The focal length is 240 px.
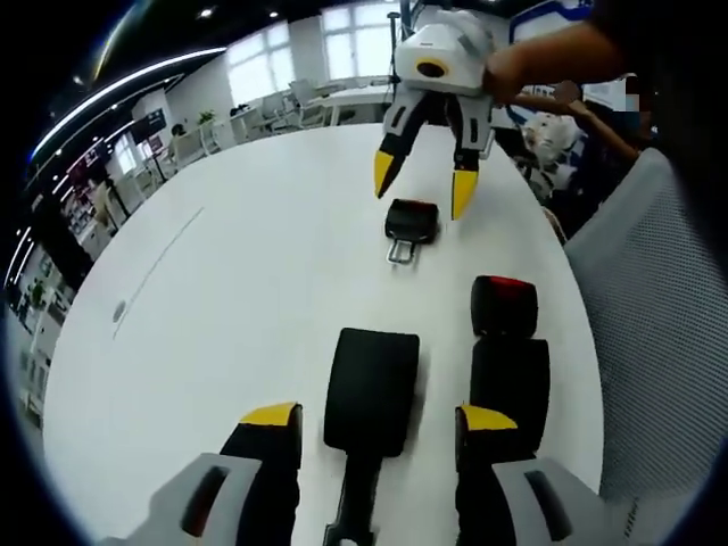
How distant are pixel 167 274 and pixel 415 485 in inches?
14.80

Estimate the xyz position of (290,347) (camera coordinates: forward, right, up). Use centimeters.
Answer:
(18.2, -6.7, -4.7)

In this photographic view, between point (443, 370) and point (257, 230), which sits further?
point (257, 230)

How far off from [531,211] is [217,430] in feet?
1.433

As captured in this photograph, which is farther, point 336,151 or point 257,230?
point 336,151

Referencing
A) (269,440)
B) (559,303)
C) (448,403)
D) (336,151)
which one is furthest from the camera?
(336,151)

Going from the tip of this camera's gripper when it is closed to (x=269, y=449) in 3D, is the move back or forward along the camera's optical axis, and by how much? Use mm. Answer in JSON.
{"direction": "back", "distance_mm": 49}

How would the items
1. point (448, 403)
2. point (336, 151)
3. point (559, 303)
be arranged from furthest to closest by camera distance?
point (336, 151)
point (559, 303)
point (448, 403)

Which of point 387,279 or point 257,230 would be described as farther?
point 257,230

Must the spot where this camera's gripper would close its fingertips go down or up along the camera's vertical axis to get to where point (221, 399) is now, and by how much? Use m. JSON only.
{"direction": "down", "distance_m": 0.032}

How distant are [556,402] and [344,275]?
218 millimetres

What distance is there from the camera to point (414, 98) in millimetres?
185

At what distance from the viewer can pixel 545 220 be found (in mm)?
268

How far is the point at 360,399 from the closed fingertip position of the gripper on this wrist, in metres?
0.019

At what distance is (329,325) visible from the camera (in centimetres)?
19.2

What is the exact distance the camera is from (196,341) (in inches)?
7.31

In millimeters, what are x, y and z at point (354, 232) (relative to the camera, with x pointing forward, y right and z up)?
(263, -23, 62)

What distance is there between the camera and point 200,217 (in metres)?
0.333

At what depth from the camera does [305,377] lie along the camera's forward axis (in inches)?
6.54

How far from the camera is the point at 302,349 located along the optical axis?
181 millimetres

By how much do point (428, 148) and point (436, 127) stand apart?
194mm

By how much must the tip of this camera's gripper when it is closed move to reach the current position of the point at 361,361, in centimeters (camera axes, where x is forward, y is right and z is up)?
(2.6, -1.2, 1.4)

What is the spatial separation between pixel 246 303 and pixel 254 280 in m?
0.028

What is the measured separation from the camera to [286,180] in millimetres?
374

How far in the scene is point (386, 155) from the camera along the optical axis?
0.215 meters

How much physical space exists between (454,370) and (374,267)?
0.118 metres

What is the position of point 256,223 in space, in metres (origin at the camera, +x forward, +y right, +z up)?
(0.293, -0.161, 0.089)
